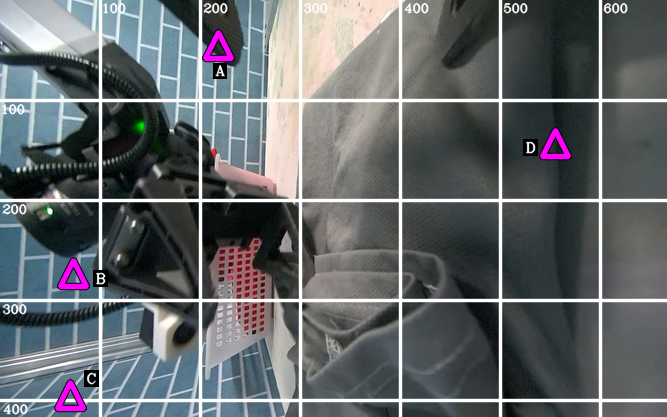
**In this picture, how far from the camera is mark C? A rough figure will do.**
18 in.

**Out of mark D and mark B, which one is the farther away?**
Mark B.

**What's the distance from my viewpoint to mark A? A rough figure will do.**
3 in.

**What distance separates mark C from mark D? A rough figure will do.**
31 in.

